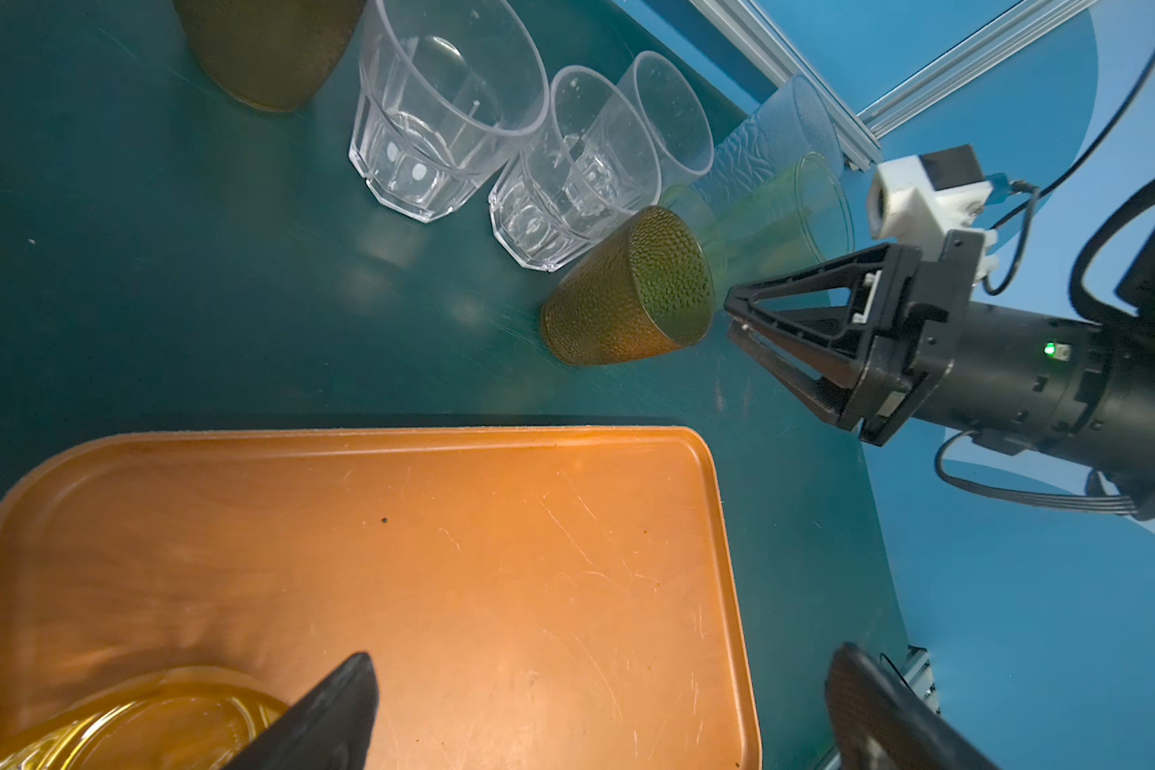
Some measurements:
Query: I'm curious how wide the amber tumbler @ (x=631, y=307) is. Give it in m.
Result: Something like 0.069 m.
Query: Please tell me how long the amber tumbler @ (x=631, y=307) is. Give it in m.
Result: Best guess, 0.109 m.
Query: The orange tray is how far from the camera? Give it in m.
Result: It's about 0.256 m away.
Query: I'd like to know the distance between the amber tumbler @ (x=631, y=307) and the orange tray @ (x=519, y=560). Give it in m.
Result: Best guess: 0.146 m.
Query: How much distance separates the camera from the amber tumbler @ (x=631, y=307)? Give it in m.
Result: 0.237 m.
